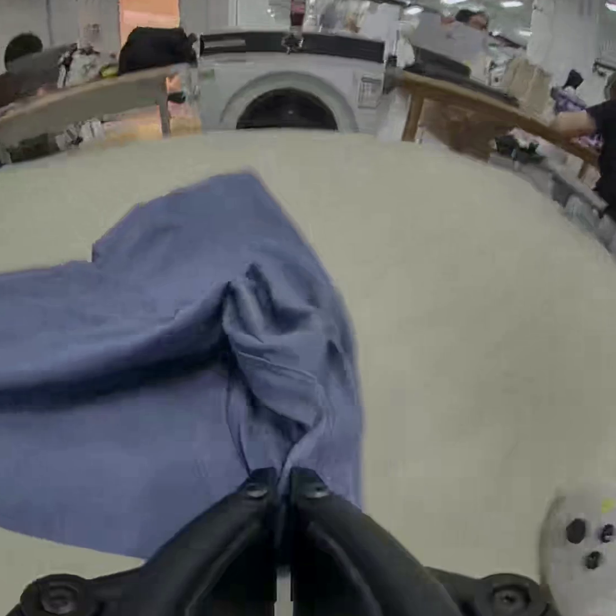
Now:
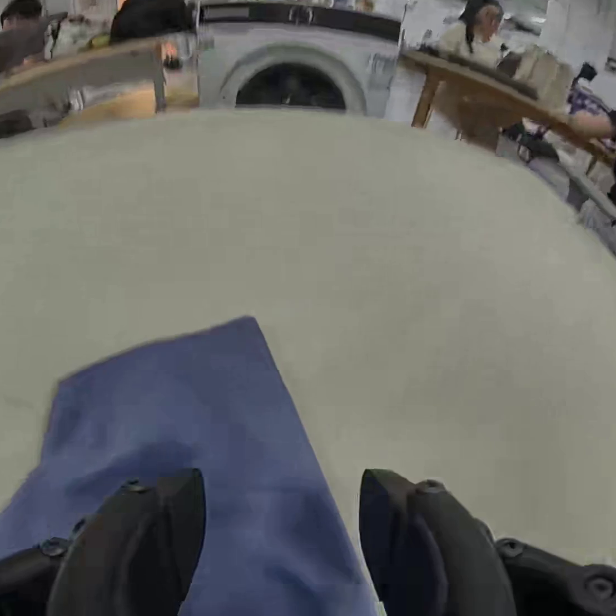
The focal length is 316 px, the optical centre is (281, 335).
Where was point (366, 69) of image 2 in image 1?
[355, 91]
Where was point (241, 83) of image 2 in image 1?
[240, 111]
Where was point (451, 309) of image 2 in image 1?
[427, 267]
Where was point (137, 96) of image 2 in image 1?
[143, 128]
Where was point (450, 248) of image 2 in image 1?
[427, 226]
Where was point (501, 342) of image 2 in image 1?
[477, 292]
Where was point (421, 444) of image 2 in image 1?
[403, 361]
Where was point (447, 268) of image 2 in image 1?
[424, 239]
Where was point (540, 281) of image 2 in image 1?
[516, 251]
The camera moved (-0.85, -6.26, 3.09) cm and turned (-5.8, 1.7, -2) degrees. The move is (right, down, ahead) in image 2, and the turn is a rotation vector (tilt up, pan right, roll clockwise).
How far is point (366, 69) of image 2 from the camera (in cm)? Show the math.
Same point in image 1: (355, 91)
Lens distortion: too large to triangulate
Estimated depth ≈ 68.0 cm
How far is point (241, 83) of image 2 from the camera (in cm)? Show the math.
Same point in image 1: (240, 111)
Lens distortion: too large to triangulate
Estimated depth ≈ 74.9 cm
